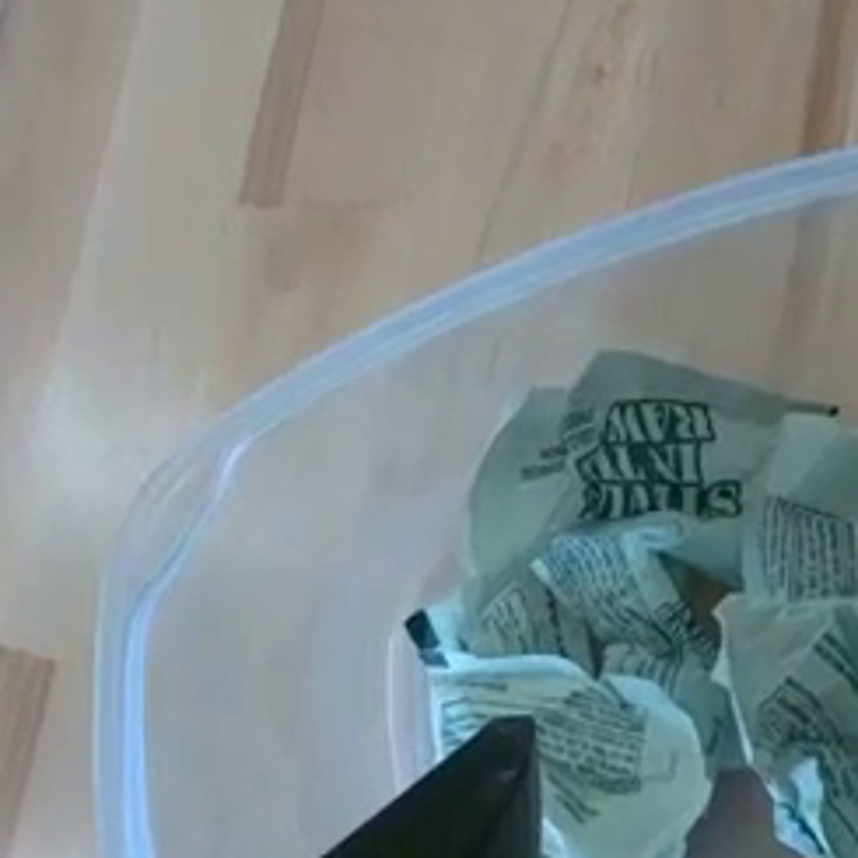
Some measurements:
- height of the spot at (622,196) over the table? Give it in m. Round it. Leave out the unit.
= 0.00
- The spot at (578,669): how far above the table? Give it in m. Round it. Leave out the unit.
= 0.03
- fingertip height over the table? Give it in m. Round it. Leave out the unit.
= 0.05
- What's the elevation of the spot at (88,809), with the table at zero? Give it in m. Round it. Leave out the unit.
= 0.00
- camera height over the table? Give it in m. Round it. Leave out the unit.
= 0.15
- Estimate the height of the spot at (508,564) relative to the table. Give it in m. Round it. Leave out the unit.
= 0.04
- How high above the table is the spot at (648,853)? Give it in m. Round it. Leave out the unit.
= 0.03
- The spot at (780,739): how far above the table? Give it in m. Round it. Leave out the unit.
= 0.03
